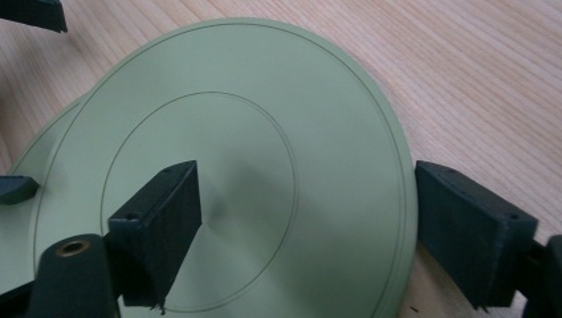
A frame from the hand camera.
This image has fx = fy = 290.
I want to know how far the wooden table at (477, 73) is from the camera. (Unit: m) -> 0.110 meters
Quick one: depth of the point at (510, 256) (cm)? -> 6.0 centimeters
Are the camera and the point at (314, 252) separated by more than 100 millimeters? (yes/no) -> no
